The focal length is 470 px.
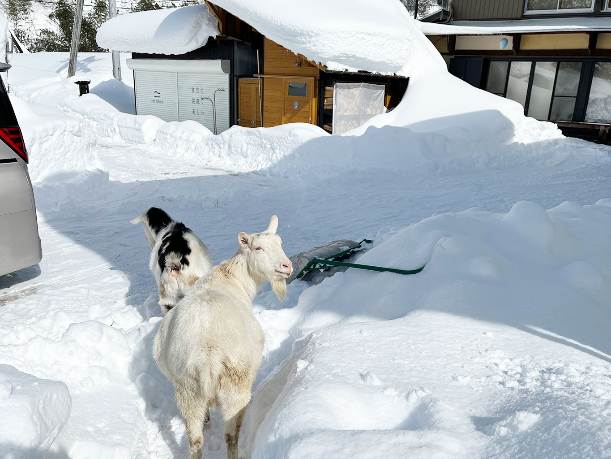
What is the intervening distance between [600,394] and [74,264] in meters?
6.01

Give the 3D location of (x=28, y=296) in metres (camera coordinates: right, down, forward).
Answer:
(-3.08, 0.74, 5.36)

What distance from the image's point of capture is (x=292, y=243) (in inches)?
284

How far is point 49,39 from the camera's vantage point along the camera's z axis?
39882mm

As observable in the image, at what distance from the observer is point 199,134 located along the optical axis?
15232 mm

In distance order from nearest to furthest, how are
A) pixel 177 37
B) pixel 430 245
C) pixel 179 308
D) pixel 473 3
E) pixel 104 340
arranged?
pixel 179 308
pixel 104 340
pixel 430 245
pixel 177 37
pixel 473 3

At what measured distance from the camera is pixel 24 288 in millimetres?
5558

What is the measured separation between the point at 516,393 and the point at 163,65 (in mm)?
19337

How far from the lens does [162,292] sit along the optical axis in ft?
15.2

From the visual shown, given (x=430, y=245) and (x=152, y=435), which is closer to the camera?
(x=152, y=435)

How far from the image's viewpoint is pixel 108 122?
61.1 ft

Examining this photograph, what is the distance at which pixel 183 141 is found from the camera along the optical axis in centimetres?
1528

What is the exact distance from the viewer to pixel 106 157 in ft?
46.0

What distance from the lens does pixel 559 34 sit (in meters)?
18.3

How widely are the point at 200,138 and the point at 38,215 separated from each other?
7320 mm

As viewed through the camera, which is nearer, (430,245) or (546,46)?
(430,245)

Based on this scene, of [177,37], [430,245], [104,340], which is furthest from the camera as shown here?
[177,37]

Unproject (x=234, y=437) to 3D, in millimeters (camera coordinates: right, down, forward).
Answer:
(-442, 1290, 2960)

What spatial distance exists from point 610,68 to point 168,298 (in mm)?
20061

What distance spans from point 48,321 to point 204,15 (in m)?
15.2

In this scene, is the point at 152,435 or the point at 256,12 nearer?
the point at 152,435

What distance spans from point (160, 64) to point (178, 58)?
45.7 inches

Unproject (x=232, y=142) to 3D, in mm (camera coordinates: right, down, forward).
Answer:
(-2136, -2553, 13968)
